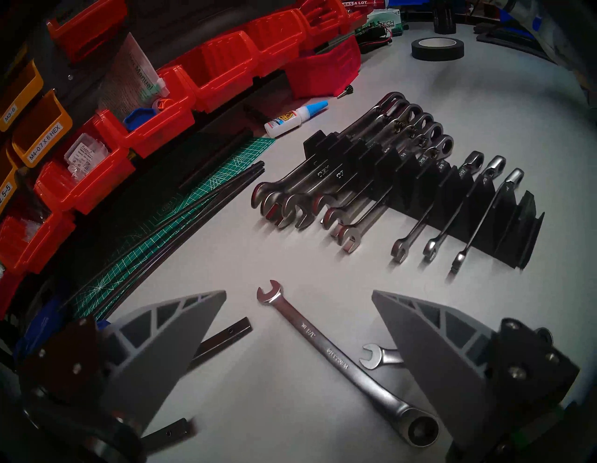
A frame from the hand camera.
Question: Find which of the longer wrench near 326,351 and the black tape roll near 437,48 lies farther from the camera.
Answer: Farther: the black tape roll

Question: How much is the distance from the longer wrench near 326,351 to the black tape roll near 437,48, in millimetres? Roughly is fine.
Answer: roughly 542 millimeters

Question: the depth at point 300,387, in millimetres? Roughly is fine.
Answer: Approximately 140 millimeters.

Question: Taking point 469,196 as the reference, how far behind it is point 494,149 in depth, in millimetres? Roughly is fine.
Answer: Roughly 65 millimeters farther from the camera.

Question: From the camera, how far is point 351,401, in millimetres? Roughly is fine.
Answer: It's about 126 millimeters away.

